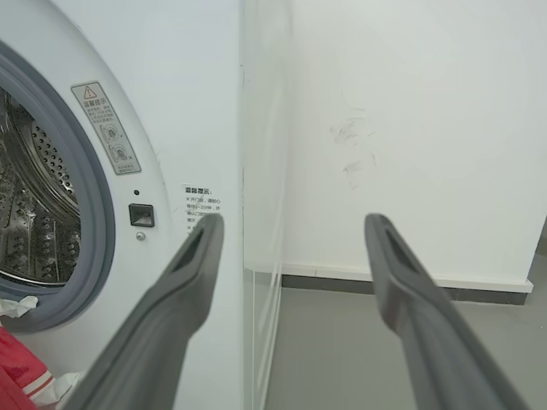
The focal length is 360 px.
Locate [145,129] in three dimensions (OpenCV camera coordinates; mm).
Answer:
(-102, -61, 290)

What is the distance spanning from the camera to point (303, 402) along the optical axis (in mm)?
711

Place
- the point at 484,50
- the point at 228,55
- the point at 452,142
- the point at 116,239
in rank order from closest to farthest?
the point at 228,55
the point at 116,239
the point at 484,50
the point at 452,142

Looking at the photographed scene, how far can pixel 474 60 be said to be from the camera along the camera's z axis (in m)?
0.785

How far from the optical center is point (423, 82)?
2.683 ft

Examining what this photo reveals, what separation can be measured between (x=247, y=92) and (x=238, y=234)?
12.0 cm

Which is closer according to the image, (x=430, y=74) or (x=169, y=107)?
(x=169, y=107)

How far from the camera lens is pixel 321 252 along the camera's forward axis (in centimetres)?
101.8

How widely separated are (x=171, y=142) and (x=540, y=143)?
909 millimetres

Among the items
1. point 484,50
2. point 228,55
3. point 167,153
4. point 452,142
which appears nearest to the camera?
point 228,55

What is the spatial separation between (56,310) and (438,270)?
914mm

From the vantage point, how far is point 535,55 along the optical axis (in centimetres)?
76.1

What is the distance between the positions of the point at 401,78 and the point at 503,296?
0.684 meters

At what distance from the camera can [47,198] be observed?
2.539 feet

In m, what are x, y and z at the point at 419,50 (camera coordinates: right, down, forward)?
(0.330, -0.351, 0.794)

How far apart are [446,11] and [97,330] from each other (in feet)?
2.885

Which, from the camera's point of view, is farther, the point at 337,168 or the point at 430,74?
the point at 337,168

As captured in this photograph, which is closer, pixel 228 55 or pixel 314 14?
pixel 228 55

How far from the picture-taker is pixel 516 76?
2.569 feet

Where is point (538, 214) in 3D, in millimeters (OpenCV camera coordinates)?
(686, 25, 887)

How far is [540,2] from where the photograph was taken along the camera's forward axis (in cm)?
72.2

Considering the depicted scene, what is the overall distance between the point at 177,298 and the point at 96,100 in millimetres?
282

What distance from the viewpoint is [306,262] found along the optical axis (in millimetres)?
1038
